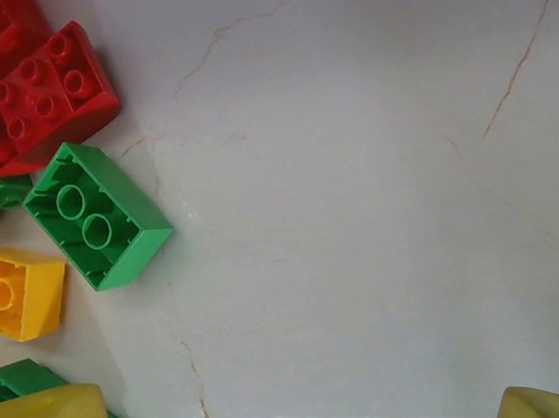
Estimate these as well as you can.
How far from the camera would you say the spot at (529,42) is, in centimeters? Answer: Estimated at 14.9 cm.
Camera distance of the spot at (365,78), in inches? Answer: Estimated at 6.6 in.
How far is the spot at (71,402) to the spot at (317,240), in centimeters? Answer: roughly 10.5 cm
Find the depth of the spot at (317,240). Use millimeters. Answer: About 172 mm from the camera.
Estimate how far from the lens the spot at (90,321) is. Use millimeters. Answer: Its depth is about 208 mm.
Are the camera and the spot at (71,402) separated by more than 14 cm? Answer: no
